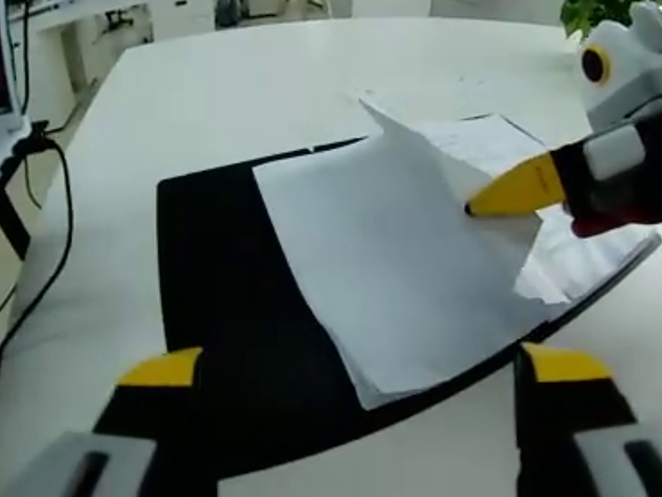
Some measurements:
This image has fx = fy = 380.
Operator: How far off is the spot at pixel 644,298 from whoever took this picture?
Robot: approximately 26.3 centimetres
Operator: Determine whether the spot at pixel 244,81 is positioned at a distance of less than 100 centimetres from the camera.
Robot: yes
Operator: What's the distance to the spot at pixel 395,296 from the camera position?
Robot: approximately 28.6 centimetres
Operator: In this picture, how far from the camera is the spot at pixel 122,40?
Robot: approximately 372.0 centimetres
